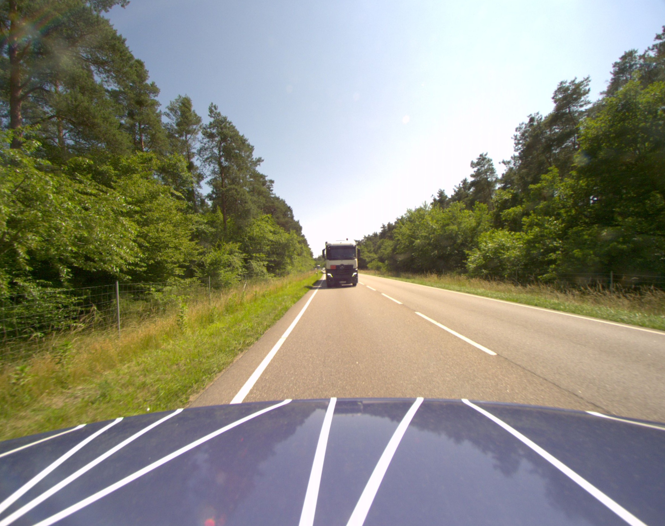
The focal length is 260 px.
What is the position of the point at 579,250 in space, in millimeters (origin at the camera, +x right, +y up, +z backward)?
(13061, 640, -13447)

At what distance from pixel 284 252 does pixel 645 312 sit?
105ft

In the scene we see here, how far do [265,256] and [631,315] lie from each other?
96.0 ft

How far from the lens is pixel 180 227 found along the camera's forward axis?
1428 centimetres

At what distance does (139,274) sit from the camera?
10.6m

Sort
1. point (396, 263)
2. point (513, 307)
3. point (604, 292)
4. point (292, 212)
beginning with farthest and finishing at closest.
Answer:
1. point (292, 212)
2. point (396, 263)
3. point (604, 292)
4. point (513, 307)

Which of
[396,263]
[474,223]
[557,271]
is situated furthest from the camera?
[396,263]

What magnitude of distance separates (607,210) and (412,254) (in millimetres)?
22885

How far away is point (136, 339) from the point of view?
18.2 ft

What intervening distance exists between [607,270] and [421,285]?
10.3 m

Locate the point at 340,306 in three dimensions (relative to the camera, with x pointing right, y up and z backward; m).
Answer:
(0.36, -1.88, -11.00)

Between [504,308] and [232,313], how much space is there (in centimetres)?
977

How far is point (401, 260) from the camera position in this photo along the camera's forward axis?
43446mm

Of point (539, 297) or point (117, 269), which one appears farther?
point (539, 297)

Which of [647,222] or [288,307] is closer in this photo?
[288,307]

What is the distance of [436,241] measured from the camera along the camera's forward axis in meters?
31.8

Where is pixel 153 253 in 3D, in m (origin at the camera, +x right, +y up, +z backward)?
(-9.19, 0.47, -13.21)

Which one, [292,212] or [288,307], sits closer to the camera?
[288,307]

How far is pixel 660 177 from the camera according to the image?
15.1 metres

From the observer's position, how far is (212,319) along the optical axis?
7501 millimetres

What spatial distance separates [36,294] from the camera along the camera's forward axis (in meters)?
8.42

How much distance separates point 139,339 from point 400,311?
7.53 meters

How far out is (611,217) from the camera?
14137 mm
